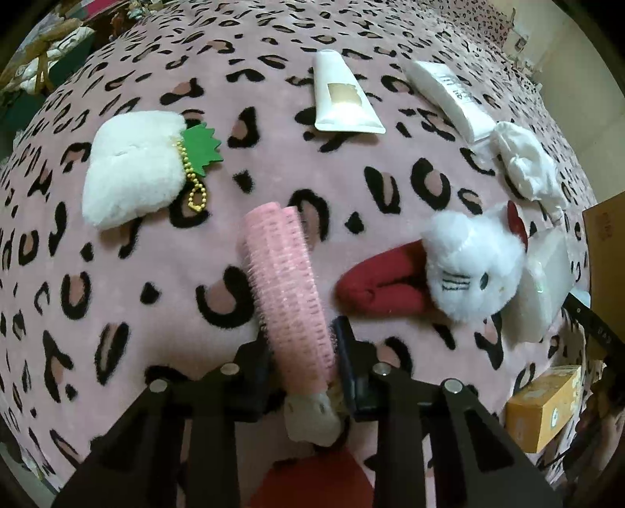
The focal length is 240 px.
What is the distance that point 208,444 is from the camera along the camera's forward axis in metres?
0.045

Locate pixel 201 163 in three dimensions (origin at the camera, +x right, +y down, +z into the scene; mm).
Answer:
(-57, -54, 116)

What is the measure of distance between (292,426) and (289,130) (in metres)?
0.162

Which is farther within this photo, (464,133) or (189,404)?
(464,133)

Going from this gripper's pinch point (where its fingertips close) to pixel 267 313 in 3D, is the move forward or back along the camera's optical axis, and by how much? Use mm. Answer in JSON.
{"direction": "back", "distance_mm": 36}

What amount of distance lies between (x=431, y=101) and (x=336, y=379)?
23.2 centimetres

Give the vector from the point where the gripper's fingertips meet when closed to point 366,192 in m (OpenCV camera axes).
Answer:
(0.035, -0.074, 0.001)

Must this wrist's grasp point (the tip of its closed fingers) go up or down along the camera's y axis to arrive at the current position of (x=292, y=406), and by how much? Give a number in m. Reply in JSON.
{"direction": "down", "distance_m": 0.028}

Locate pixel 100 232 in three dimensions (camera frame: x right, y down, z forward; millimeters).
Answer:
(-130, -18, 111)

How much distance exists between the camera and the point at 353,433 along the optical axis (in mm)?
103

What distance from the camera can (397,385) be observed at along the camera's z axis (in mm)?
67

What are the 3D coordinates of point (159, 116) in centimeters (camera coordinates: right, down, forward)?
(-8.5, -8.3, 10.1)

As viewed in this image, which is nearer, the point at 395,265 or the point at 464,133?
the point at 395,265

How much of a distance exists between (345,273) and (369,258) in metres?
0.014

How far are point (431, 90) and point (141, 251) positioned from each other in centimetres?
25.5

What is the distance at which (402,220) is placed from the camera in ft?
0.427

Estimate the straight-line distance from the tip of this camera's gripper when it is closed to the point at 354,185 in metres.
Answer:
0.083

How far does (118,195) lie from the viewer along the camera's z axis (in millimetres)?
91

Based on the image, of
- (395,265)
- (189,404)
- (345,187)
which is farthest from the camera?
(345,187)

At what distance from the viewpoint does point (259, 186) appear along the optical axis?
12.5cm

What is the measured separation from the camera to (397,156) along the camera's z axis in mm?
140

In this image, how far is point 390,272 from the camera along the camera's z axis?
10.9cm

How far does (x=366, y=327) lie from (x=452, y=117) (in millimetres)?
189

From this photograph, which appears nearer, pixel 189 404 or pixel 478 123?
pixel 189 404

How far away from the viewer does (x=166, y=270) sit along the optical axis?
0.368ft

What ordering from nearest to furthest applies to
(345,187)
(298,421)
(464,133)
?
(298,421)
(345,187)
(464,133)

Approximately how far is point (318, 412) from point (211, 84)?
0.733 ft
